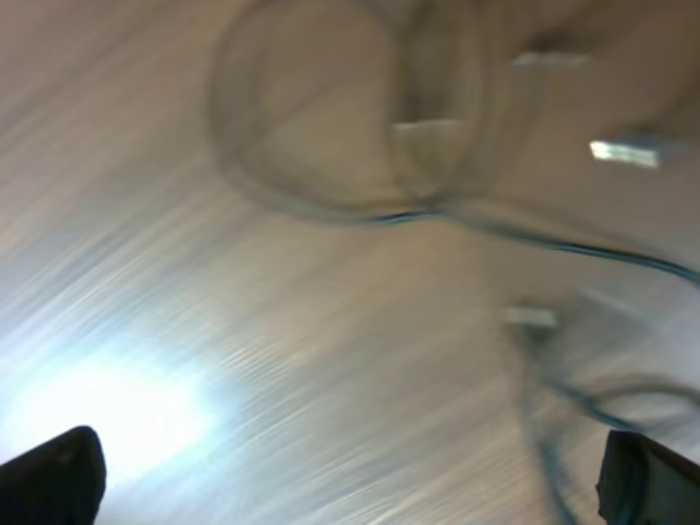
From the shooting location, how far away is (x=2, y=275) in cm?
42.2

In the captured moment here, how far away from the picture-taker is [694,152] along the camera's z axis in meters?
0.316

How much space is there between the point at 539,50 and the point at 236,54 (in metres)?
0.207

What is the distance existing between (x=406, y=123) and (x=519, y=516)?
10.76 inches

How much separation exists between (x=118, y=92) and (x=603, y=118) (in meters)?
0.343

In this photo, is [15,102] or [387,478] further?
[15,102]

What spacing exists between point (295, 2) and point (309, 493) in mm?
347

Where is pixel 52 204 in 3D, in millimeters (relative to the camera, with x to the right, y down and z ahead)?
(-232, -45, 411)

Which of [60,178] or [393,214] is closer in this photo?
[393,214]

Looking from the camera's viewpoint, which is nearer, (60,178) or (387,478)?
(387,478)

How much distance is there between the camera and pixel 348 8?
14.08 inches

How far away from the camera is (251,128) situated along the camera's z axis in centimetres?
37.5

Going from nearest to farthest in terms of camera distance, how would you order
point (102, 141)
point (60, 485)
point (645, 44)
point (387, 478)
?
point (60, 485)
point (645, 44)
point (387, 478)
point (102, 141)

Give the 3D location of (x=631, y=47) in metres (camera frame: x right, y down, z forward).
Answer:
(0.176, -0.134, 0.322)

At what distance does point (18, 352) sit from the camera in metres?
0.422

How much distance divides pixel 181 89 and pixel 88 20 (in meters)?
0.096

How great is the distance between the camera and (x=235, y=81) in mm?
376

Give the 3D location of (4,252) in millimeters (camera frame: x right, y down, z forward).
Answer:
(-276, -8, 421)

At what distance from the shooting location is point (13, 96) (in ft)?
1.360

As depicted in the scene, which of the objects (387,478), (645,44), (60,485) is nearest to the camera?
(60,485)

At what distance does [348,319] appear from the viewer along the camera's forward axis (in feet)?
1.196

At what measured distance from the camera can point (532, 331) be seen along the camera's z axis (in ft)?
1.115

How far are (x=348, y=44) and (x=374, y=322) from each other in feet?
0.628
